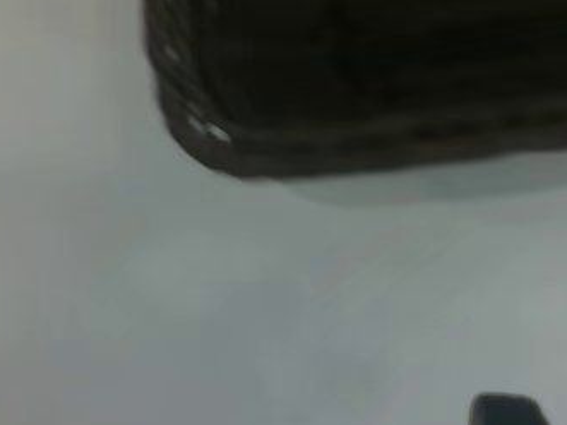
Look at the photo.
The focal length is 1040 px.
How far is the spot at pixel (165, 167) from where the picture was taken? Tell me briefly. 42.2 cm.
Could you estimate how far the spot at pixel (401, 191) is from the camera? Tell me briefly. Somewhere near 39.2 cm.
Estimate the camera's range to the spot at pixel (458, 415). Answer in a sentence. It's roughly 37.7 cm from the lens.
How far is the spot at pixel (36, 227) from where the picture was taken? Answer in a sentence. It's roughly 43.7 cm from the lens.
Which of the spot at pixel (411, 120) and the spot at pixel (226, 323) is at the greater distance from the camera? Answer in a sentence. My answer is the spot at pixel (226, 323).
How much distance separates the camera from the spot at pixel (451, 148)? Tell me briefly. 28.8 cm or so.
